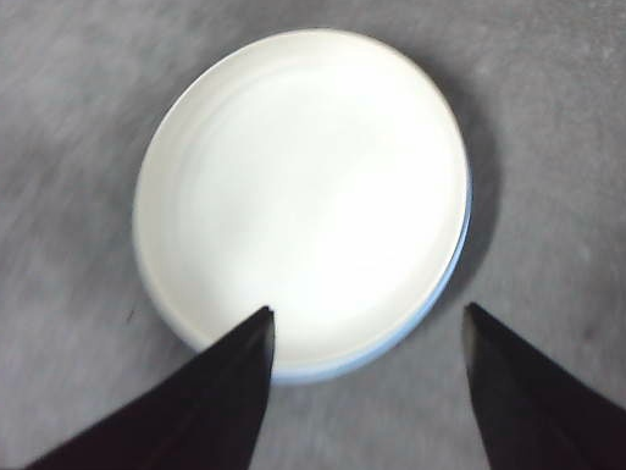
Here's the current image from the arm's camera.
Is the white plate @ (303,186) further left than the gripper is?
yes

I'd like the distance from the camera to the white plate. Give it in cm. Round it. Leave out the unit.
34

